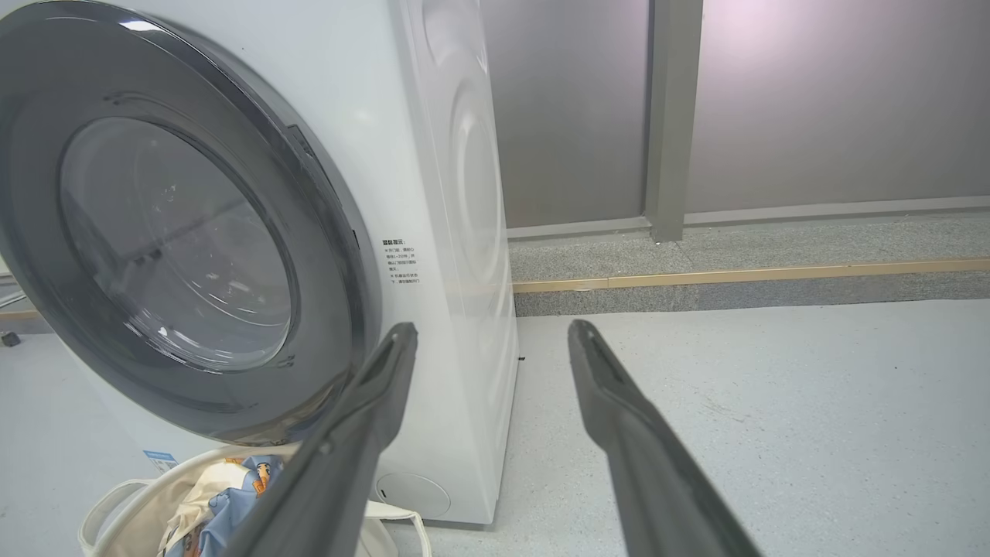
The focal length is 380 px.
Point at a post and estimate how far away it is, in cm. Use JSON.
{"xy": [674, 115], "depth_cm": 111.3}
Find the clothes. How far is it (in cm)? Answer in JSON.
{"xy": [231, 494], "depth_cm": 44.9}
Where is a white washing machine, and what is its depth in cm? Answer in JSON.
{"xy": [448, 193], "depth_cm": 43.3}
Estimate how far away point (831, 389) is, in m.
0.773
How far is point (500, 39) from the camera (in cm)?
116.0
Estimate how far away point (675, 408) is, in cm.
78.5
